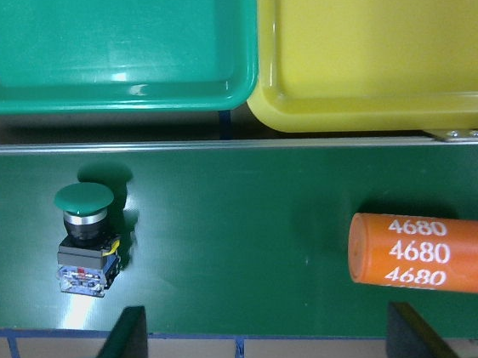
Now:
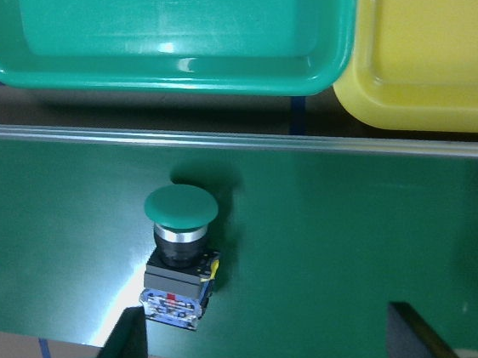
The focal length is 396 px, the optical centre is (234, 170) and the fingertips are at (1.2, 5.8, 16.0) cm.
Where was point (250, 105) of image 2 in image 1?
[188, 120]
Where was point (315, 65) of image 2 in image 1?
[231, 86]
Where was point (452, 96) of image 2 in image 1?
[335, 105]
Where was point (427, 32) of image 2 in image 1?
[315, 59]
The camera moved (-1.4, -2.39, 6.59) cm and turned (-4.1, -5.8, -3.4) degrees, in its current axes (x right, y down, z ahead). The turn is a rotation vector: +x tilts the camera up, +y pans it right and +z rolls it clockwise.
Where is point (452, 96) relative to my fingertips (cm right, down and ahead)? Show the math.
Same point in image 1: (335, 105)
Lens distortion: small
Without the rotation = (335, 105) rotated by (4.1, 5.8, 3.4) degrees = (386, 81)
Disparity in x = 386 - 452 = -66 px
Pixels from centre = 386 - 234 = 152 px
Depth = (focal length * move right - pixels from centre * move ahead) / disparity = (396 * (-1.4) - 152 * 6.59) / (-66) = (-554.4 - 1001.68) / (-66) = -1556.08 / (-66) = 23.6 cm
Right of the camera = (x - centre x) * depth / focal length = (452 - 234) * 23.6 / 396 = 13.0 cm
Down from the camera = (y - centre y) * depth / focal length = (96 - 170) * 23.6 / 396 = -4.4 cm
From the fingertips = (right, down, depth) - fingertips = (13.0, -4.4, 23.6) - (1.2, 5.8, 16.0) = (11.8, -10.2, 7.6) cm
If I closed now, would that point be between the fingertips? no
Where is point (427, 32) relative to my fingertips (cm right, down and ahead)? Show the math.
Same point in image 1: (315, 59)
Lens distortion: small
Without the rotation = (315, 59) rotated by (4.1, 5.8, 3.4) degrees = (368, 31)
Disparity in x = 368 - 427 = -59 px
Pixels from centre = 368 - 234 = 134 px
Depth = (focal length * move right - pixels from centre * move ahead) / disparity = (396 * (-1.4) - 134 * 6.59) / (-59) = (-554.4 - 883.06) / (-59) = -1437.46 / (-59) = 24.4 cm
Right of the camera = (x - centre x) * depth / focal length = (427 - 234) * 24.4 / 396 = 11.9 cm
Down from the camera = (y - centre y) * depth / focal length = (32 - 170) * 24.4 / 396 = -8.5 cm
From the fingertips = (right, down, depth) - fingertips = (11.9, -8.5, 24.4) - (1.2, 5.8, 16.0) = (10.7, -14.3, 8.4) cm
If I closed now, would that point be between the fingertips? no
